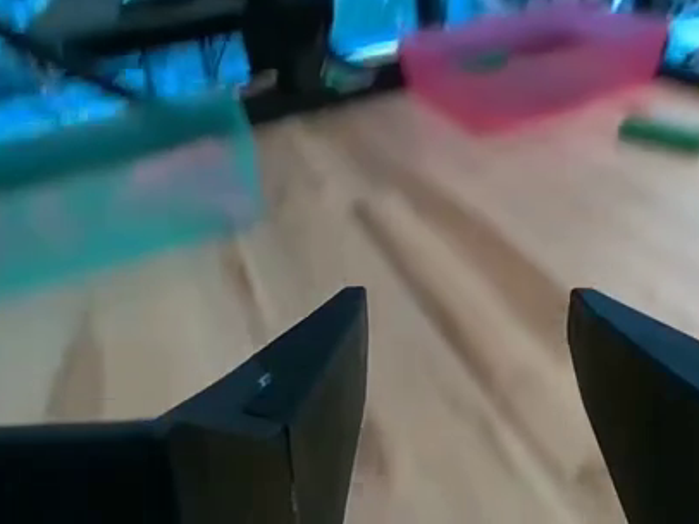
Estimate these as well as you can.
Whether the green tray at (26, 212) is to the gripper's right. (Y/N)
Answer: N
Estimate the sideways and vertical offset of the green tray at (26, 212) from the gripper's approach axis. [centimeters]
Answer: left by 28.4 centimeters / down by 7.5 centimeters
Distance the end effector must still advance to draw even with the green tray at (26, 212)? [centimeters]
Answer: 25.5 centimeters
